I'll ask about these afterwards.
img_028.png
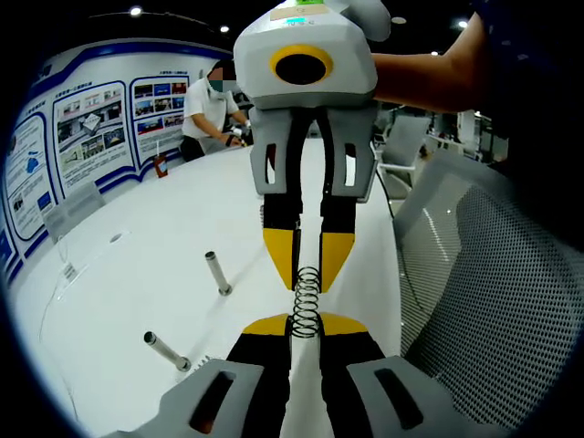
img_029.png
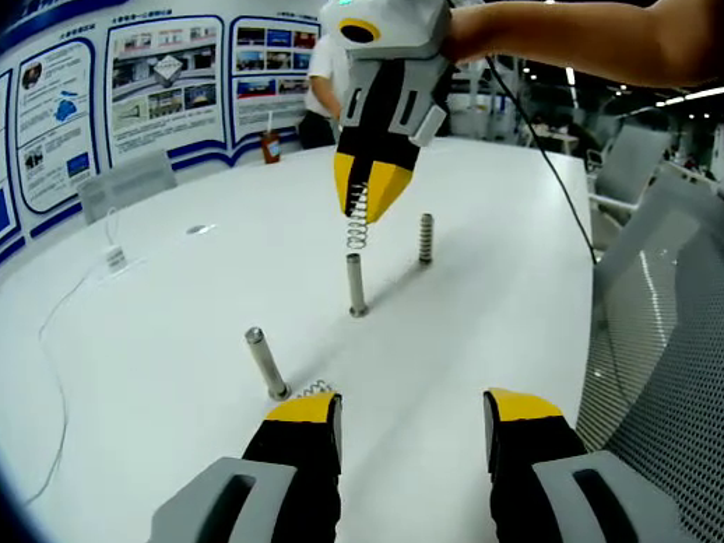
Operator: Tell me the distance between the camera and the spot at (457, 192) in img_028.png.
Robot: about 20.6 cm
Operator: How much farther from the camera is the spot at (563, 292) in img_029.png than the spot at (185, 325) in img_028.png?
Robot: 9.8 cm
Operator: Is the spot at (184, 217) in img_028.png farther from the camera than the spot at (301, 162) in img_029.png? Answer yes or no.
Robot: no
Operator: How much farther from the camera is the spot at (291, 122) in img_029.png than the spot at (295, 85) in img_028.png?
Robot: 236.3 cm
